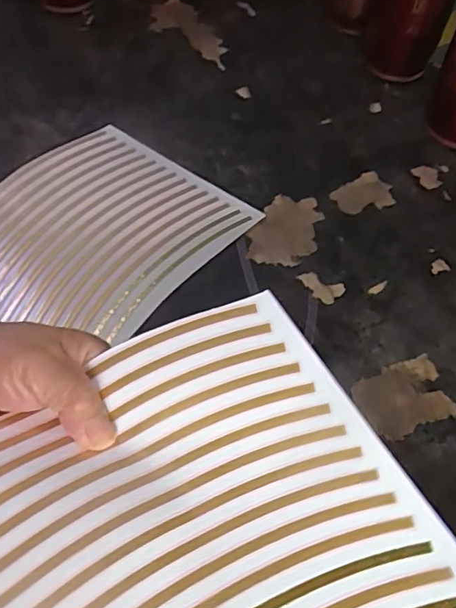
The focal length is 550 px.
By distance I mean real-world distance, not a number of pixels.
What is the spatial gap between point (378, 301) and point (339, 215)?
9.7 centimetres

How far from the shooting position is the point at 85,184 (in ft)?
1.765

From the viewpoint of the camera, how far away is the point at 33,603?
0.798 feet

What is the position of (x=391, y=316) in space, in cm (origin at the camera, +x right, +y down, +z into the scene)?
(14.5, 1.1, 47.7)

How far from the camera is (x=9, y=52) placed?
664mm

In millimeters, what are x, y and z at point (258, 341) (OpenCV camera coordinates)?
(17, 20, 297)

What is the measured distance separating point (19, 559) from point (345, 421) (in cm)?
16.6

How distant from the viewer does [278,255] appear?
50.0 cm

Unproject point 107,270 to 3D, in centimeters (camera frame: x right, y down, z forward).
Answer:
(-10.7, -3.0, 49.4)

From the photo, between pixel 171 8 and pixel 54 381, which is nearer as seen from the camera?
pixel 54 381

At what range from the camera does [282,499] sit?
0.274 metres

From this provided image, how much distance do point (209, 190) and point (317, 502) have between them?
1.118ft

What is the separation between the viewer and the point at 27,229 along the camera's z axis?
51.3cm

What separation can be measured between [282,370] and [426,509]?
0.098m

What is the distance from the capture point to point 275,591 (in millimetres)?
255

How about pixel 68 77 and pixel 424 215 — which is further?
pixel 68 77

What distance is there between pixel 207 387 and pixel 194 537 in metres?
0.074

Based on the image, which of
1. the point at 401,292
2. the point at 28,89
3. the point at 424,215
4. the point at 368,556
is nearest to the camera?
the point at 368,556

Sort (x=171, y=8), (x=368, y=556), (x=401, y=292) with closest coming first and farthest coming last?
(x=368, y=556)
(x=401, y=292)
(x=171, y=8)

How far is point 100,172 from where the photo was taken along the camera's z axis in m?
0.545

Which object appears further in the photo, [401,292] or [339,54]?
[339,54]

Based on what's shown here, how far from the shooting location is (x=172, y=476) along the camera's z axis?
0.284m

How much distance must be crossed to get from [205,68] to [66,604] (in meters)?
0.563
